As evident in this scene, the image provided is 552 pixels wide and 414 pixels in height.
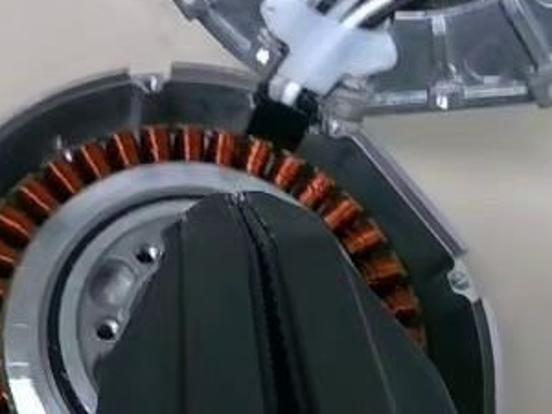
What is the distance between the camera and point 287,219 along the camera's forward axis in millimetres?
87

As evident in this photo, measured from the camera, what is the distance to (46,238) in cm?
11.7

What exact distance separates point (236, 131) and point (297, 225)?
5.6 cm

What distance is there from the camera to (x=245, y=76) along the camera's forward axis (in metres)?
0.131

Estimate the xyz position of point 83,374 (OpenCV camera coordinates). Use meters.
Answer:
(-0.029, 0.025, 0.109)

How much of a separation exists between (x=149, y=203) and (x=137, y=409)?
0.062m

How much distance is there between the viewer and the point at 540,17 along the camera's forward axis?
0.118 metres

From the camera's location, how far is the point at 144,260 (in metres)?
0.120

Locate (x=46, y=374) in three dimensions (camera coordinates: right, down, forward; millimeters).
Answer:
(-34, 25, 108)

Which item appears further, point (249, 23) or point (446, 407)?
point (249, 23)

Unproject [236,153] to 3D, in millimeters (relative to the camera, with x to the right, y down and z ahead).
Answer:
(-7, -10, 133)

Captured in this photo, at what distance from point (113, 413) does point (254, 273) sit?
0.065 ft

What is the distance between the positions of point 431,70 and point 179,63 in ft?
0.142

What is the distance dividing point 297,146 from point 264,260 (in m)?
0.061

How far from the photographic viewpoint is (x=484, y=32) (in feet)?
0.398

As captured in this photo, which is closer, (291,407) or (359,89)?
(291,407)

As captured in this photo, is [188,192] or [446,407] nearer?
[446,407]

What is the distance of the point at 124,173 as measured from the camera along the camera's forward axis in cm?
12.5

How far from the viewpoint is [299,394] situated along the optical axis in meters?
0.064

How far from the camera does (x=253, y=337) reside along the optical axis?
67 millimetres
